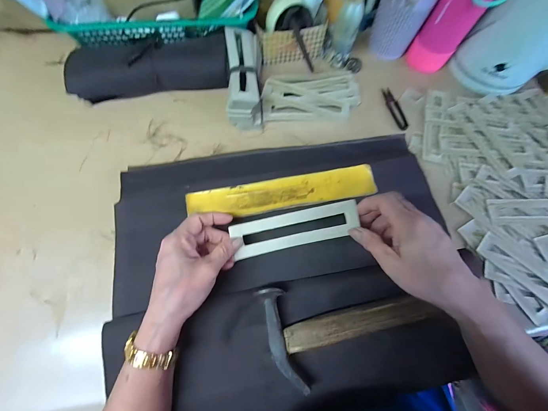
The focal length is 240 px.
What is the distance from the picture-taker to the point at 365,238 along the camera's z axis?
10.36 inches

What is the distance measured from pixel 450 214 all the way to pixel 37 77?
77.5 cm

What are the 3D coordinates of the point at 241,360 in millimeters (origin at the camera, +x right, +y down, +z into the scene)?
(-37, 179, 273)

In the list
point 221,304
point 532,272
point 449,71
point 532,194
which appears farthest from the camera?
point 449,71

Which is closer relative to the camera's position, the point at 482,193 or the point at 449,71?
the point at 482,193

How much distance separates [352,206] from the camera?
0.949ft

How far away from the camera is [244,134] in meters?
0.41

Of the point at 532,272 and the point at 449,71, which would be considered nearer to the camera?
the point at 532,272

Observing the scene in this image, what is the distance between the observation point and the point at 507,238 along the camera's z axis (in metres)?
0.36

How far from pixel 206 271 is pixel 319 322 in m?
0.14

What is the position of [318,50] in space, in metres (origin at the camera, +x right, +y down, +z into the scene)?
(0.088, -0.307, 0.468)

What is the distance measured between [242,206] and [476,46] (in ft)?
1.68

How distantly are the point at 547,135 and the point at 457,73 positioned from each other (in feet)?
0.63

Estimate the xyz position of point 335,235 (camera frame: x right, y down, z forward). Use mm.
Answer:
(77, 38, 296)

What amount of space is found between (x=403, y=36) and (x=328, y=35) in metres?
0.14

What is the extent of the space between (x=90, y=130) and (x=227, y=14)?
304 mm

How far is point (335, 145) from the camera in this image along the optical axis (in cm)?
38.4

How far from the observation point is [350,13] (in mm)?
395

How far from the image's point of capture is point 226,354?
27.1 centimetres

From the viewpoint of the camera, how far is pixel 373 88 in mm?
474

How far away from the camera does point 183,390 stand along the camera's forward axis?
0.825 feet

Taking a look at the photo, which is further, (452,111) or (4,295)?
(452,111)

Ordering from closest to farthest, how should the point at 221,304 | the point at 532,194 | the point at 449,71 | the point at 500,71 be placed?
the point at 221,304
the point at 532,194
the point at 500,71
the point at 449,71
